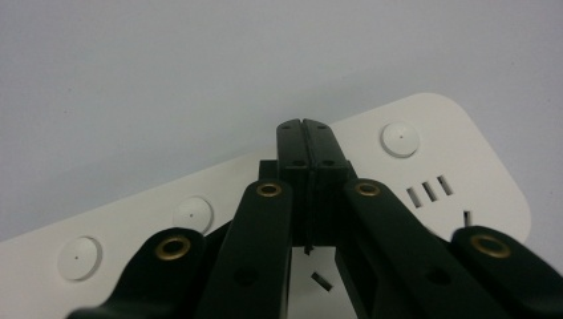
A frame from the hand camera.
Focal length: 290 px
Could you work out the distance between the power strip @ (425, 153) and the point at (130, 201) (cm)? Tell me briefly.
About 11.4 cm, straight-line.
